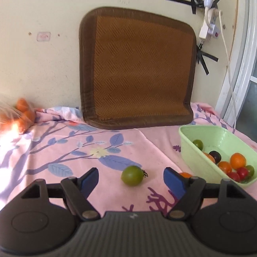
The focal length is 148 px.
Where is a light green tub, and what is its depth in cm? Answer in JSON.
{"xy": [195, 156], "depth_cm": 21.9}
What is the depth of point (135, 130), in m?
0.336
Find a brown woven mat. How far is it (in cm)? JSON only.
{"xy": [138, 67], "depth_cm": 36.8}
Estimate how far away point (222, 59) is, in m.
0.506
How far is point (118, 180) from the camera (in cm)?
19.9
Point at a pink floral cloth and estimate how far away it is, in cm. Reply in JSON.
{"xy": [70, 150], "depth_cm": 23.7}
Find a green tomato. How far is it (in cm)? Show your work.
Pixel: (132, 175)
Edge pixels: (126, 185), (138, 166)
Apparent span = √((138 − 126)² + (185 − 166)²) = 22 px
True span ≈ 2.9 cm
Distance = focal length × true span ÷ apparent span = 148 × 2.9 ÷ 22 = 19.5 cm
